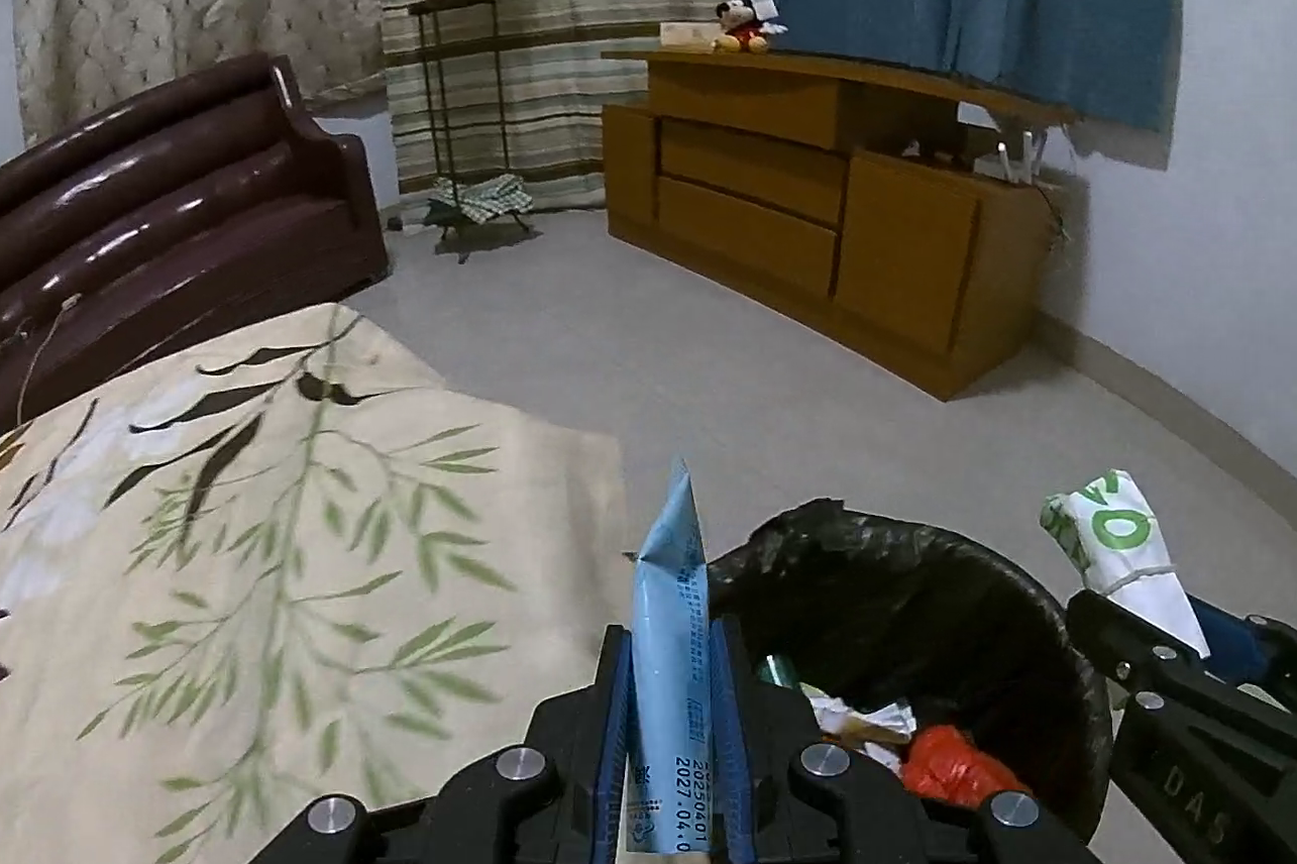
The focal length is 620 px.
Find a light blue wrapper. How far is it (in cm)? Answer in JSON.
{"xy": [669, 744], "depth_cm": 10.1}
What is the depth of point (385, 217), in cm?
224.2
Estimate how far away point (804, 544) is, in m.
0.350
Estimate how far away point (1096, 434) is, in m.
1.220
